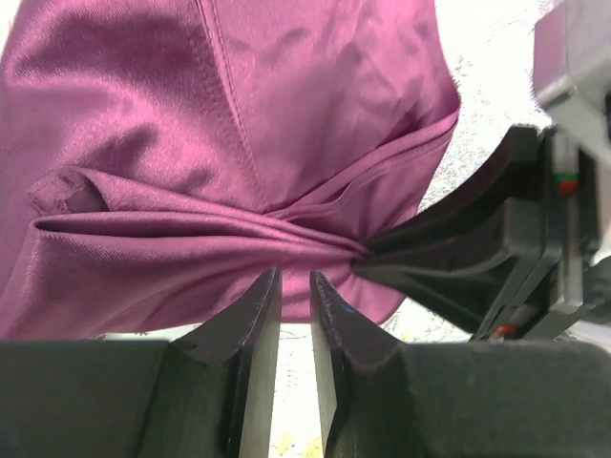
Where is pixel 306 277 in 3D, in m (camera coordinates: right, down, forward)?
(0.005, 0.025, 0.208)

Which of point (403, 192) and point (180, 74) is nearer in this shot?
point (180, 74)

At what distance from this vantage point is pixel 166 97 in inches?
5.83

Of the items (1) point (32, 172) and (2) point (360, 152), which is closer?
(1) point (32, 172)

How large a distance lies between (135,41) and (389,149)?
5.56 inches

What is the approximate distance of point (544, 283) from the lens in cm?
14.5

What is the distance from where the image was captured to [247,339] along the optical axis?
7.9 centimetres

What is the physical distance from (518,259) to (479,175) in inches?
2.13

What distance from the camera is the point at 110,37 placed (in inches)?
5.10

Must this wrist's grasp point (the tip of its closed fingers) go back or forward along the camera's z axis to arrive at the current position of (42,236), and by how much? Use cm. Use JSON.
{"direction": "back", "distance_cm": 2.7}

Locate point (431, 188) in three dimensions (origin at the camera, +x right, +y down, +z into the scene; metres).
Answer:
(0.105, -0.035, 0.296)

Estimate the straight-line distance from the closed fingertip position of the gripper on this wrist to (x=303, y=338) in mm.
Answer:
95

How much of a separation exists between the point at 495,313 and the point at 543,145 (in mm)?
77

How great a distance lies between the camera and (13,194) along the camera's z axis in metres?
0.125

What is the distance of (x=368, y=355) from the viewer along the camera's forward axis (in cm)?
6.9

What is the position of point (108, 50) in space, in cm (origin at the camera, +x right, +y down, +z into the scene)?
(-6.7, -6.5, 13.1)

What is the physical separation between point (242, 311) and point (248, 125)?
10.1cm

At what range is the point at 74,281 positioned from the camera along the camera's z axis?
133 millimetres

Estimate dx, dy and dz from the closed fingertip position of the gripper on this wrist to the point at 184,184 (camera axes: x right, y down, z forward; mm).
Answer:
(-47, -38, 10)

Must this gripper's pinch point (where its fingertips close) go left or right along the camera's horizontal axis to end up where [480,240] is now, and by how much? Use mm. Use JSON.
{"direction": "right", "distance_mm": 74}

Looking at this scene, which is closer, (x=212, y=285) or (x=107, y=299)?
(x=107, y=299)

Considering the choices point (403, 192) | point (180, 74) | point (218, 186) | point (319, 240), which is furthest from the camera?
point (403, 192)

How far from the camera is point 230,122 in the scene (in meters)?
0.165

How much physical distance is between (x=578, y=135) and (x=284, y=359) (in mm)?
183

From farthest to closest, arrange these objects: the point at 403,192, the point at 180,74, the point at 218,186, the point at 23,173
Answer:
the point at 403,192
the point at 218,186
the point at 180,74
the point at 23,173

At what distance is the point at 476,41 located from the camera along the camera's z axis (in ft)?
0.964

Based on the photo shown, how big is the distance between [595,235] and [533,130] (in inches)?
1.98
